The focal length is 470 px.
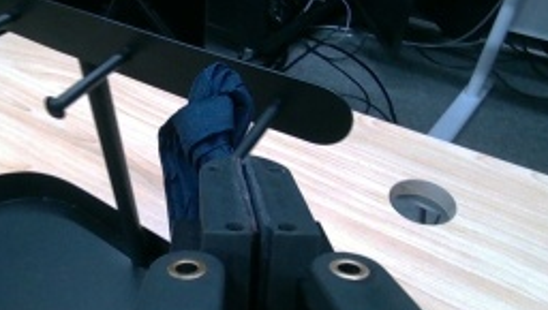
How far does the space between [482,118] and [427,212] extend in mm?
1263

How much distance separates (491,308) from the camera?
1.026 ft

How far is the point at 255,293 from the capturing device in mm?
84

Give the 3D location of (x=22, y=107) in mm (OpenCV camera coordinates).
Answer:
(-261, -50, 452)

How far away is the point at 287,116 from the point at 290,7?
1675 mm

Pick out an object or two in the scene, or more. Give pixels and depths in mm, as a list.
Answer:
- end peg (260, 127): 149 mm

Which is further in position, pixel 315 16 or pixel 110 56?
pixel 315 16

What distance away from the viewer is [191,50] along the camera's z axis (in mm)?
165

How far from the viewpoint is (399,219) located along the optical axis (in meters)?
0.36

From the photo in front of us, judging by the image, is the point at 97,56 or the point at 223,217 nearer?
the point at 223,217

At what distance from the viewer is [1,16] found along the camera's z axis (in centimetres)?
19.3

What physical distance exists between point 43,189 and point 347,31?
168.5cm

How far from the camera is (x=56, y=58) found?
0.53m

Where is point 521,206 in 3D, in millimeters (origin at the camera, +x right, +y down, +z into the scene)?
(185, 40, 384)

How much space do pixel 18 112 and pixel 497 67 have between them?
5.564ft

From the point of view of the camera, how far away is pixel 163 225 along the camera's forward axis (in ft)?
1.13

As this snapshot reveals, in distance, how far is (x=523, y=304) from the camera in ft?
1.04

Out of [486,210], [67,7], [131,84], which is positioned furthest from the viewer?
[131,84]
